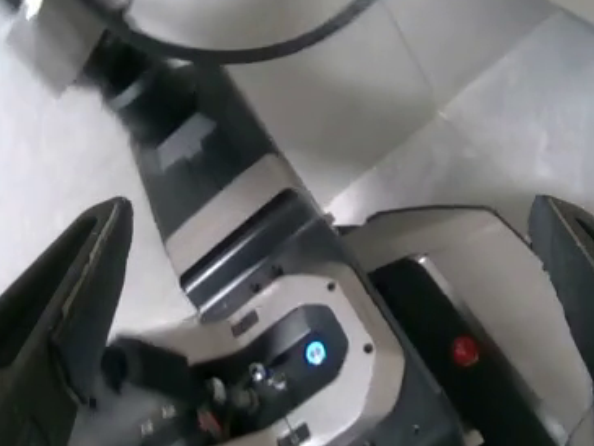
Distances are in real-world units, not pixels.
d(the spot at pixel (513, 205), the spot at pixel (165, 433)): 65.3 centimetres.
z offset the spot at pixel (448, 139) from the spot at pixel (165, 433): 56.2 centimetres.
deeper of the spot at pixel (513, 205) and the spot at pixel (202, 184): The spot at pixel (513, 205).
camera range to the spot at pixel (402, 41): 88.1 centimetres.
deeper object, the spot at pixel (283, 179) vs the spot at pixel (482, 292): The spot at pixel (482, 292).
